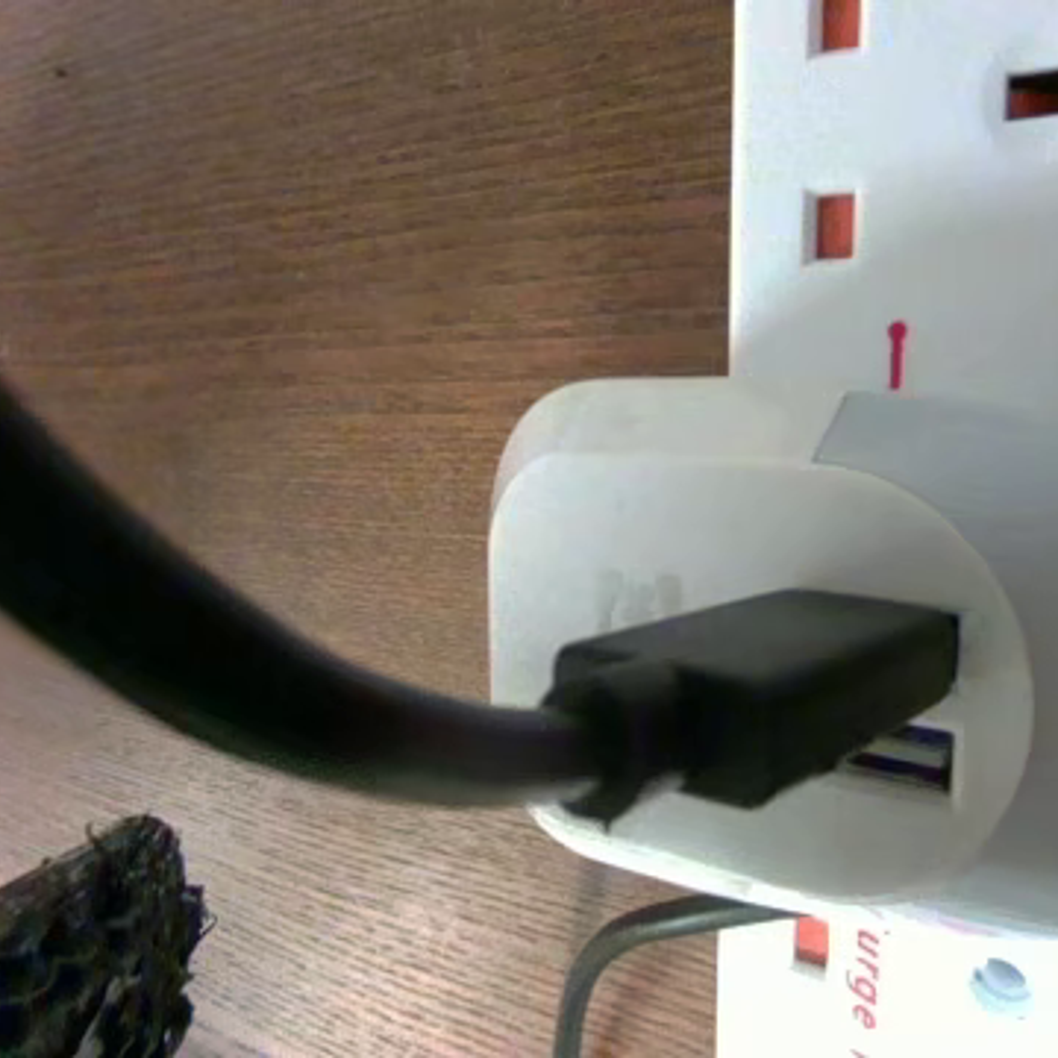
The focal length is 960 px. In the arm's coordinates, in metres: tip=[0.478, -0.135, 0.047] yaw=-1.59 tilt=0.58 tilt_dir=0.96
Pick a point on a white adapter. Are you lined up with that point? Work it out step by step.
White adapter: pixel (700, 495)
Spot straight below the gripper: (647, 876)
Error right in the picture ≈ 0.008 m
Error up in the picture ≈ 0.038 m
Picture right, in the arm's axes = (cos(yaw), sin(yaw)) = (cos(-1.59), sin(-1.59)) = (-0.019, -1.000)
Picture up, in the arm's axes = (-sin(yaw), cos(yaw)) = (1.000, -0.019)
Move = error right × picture right + error up × picture up = 0.008 × (-0.019, -1.000) + 0.038 × (1.000, -0.019) = (0.038, -0.009) m
New position = tip + move = (0.478, -0.135) + (0.038, -0.009) = (0.516, -0.144) m
Distance to move = √(0.038² + (-0.009)²) = 0.039 m
Lined up (within 0.02 m)? 0.039 ≥ 0.02, so no
